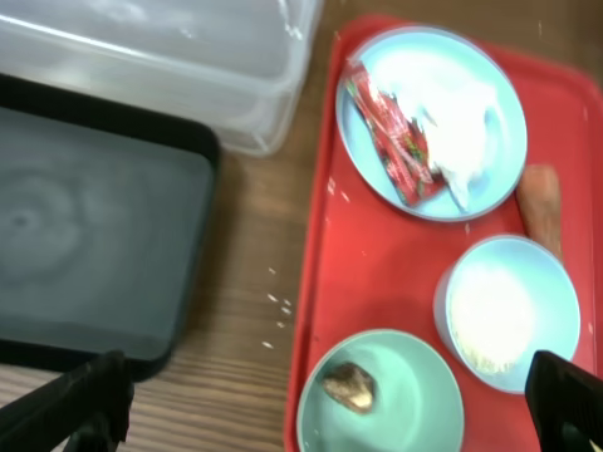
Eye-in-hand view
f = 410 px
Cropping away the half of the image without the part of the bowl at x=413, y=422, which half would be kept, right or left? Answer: Right
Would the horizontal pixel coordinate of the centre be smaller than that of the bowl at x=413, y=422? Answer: Yes
